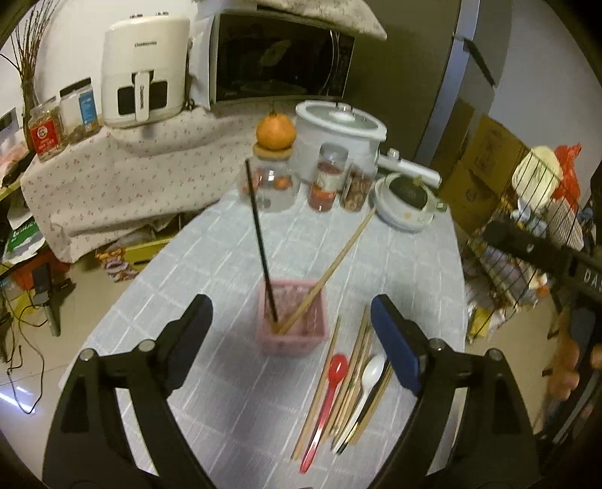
Estimate the camera's range to the pink square holder seen at (291,320). Measure in inches. A rough figure will do.

11

Distance from camera to the air fryer seen at (145,70): does it exceed 30 inches? Yes or no?

No

Can you see whether the white spoon seen at (366,386) or the spot at (415,60) is farther from the camera?

spot at (415,60)

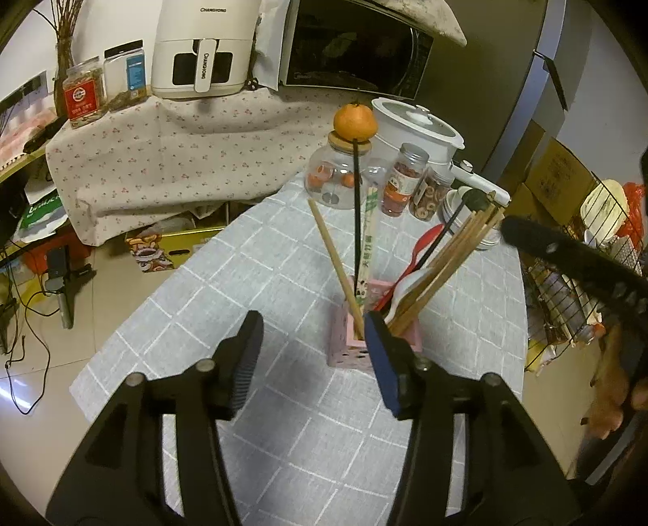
Estimate the camera's range to the red spoon seen at (425,243). Measure in inches. A rough figure will do.

9

Distance from camera to the spot at (508,186): does it exceed 13 inches? Yes or no?

Yes

Can you see whether the grey checked table cloth seen at (243,290) or the spot at (409,178) is farther from the camera?

spot at (409,178)

